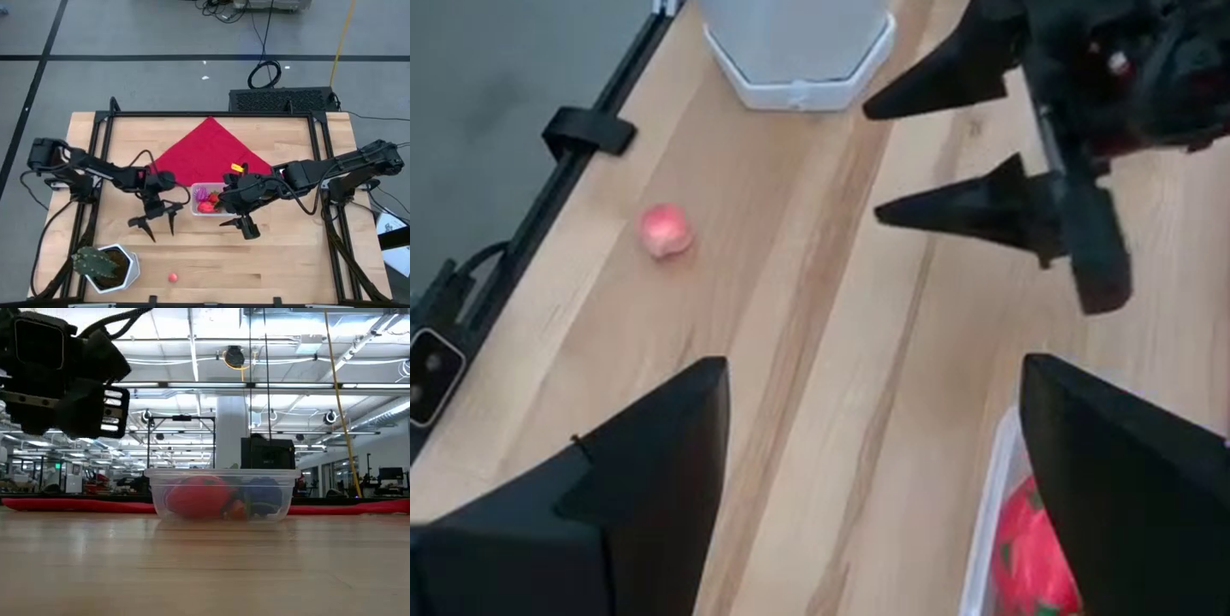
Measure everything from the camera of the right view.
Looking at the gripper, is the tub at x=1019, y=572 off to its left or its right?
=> right
